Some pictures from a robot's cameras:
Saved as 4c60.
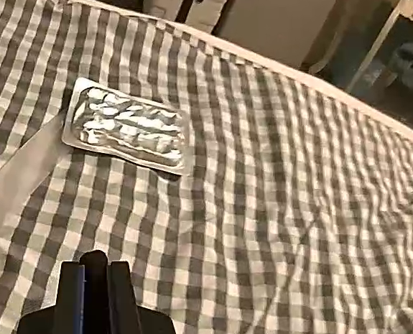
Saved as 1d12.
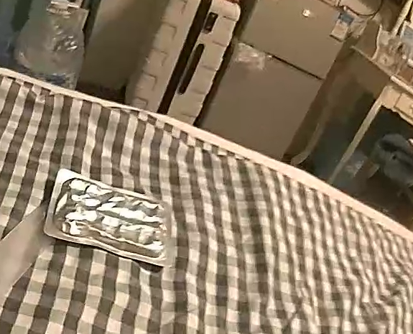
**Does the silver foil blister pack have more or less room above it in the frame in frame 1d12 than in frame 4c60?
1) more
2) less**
1

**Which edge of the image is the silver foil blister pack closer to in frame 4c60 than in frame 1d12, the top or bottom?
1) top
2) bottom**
1

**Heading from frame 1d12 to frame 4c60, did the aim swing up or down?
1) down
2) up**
1

